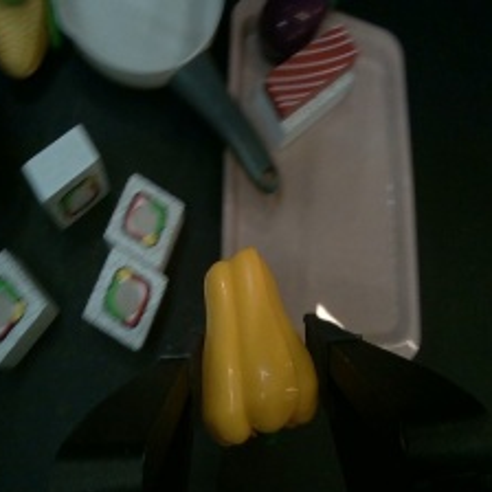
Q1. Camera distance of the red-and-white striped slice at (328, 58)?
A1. 24.9 cm.

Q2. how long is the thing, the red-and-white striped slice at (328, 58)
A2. 7.3 cm.

